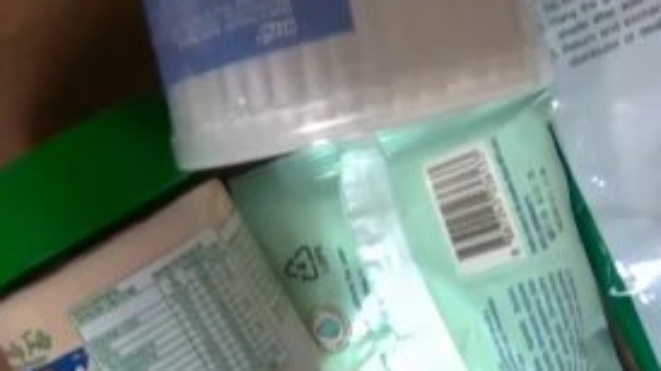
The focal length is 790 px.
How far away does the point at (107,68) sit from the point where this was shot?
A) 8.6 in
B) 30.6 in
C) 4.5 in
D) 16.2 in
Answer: A
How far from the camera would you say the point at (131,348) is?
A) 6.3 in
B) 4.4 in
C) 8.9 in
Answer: A
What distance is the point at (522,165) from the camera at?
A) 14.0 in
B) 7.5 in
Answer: B
